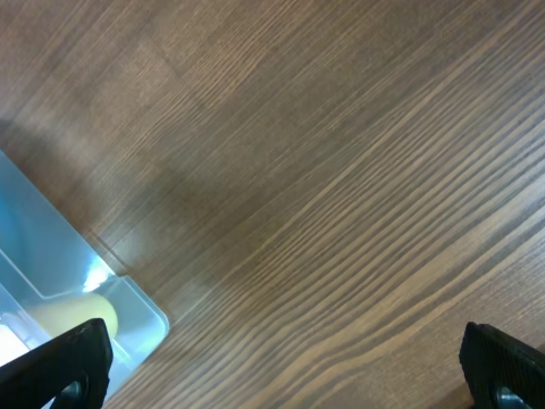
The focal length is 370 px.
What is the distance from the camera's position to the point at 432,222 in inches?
11.91

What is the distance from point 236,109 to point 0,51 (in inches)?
10.41

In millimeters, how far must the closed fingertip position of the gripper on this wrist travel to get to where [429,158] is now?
249

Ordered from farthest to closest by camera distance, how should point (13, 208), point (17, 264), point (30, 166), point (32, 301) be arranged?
point (30, 166)
point (13, 208)
point (17, 264)
point (32, 301)

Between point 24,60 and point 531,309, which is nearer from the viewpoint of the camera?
point 531,309

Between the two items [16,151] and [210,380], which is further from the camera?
[16,151]

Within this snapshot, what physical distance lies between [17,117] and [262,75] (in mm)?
267

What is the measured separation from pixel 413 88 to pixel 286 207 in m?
0.147

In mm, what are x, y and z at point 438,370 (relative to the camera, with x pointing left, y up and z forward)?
(-146, -146, 313)

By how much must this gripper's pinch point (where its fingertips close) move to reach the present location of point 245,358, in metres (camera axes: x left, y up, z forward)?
(0.031, -0.114, 0.264)

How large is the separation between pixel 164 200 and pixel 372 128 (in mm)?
206

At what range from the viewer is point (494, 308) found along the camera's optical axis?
0.297m

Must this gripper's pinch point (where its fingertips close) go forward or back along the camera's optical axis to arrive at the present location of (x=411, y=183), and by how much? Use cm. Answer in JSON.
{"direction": "forward", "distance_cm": 20.9}

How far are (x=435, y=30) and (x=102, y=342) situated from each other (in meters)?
0.313

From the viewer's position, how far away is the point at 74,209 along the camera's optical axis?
0.390 m

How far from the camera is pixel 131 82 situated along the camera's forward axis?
360 millimetres

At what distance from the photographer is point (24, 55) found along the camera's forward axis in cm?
38.7

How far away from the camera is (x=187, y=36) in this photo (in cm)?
34.0

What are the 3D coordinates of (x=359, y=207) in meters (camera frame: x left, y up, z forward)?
(-0.076, -0.002, 0.316)

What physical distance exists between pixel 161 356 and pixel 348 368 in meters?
0.188

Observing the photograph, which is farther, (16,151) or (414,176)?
(16,151)

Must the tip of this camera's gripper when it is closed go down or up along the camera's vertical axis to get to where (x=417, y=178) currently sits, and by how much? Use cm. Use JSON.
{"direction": "up", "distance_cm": 5.6}

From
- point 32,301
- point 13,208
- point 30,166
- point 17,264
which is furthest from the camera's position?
point 30,166

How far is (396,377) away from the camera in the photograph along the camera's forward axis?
0.323 metres

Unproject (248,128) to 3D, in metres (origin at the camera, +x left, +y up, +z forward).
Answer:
(0.021, 0.068, 0.334)

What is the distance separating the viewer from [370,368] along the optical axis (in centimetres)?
32.9

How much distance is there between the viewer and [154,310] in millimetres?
374
